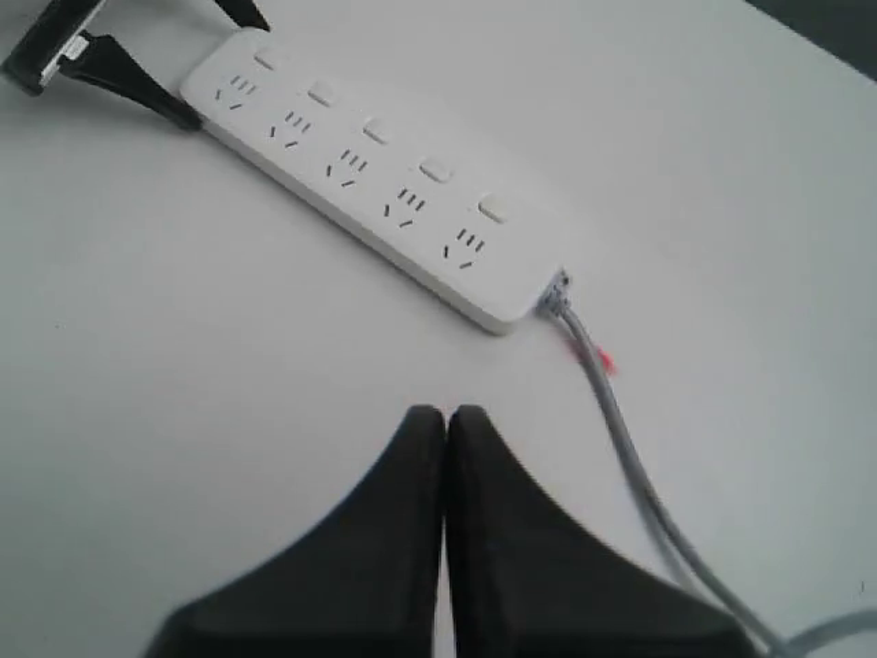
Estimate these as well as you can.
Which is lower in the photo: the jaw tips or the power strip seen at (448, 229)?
the jaw tips

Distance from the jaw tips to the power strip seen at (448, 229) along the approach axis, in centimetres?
approx. 27.0 cm

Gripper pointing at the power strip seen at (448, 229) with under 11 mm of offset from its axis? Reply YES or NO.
NO

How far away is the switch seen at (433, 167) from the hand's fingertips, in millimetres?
approx. 298 mm

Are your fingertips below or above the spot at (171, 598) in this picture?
above

